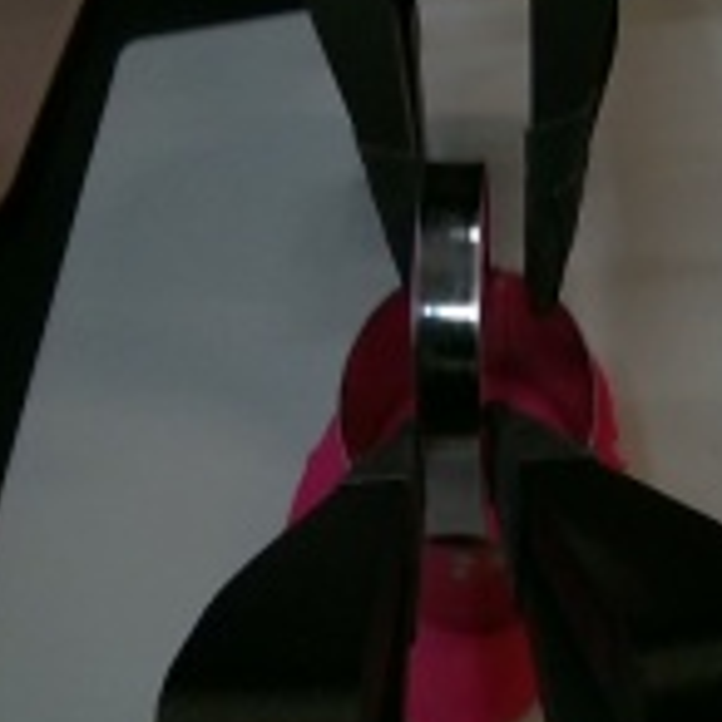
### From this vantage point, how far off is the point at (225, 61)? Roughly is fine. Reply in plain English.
Looks like 12 in.

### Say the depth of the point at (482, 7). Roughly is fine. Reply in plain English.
Looks like 11 in.

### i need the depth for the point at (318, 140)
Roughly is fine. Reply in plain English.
The point at (318, 140) sits about 11 in away.

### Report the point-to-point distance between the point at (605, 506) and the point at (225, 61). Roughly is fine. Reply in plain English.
Roughly 10 in.

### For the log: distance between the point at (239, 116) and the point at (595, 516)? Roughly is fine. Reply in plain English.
About 9 in.

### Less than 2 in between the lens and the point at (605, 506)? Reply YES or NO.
NO

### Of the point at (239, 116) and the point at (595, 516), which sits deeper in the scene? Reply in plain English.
The point at (239, 116), it's more distant.

